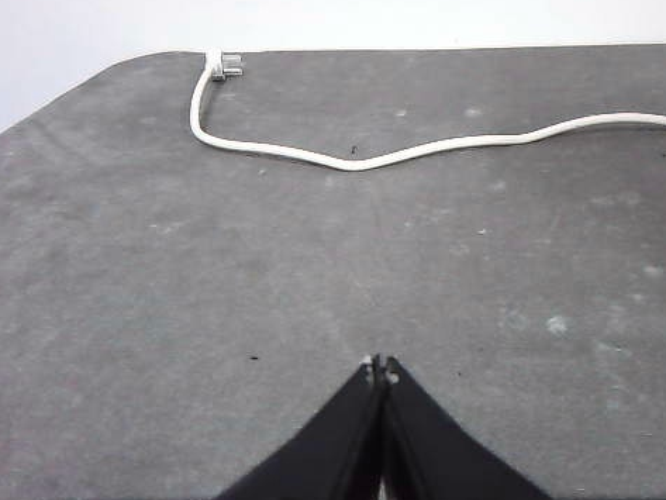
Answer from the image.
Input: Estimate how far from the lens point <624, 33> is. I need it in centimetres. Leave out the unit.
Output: 69.7
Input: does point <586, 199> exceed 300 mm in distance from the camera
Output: Yep.
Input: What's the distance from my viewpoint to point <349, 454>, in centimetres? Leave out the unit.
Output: 9.1
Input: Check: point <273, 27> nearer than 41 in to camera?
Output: Yep.
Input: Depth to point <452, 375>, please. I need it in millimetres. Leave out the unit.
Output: 292
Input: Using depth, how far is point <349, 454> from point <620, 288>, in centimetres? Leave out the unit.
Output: 28.3
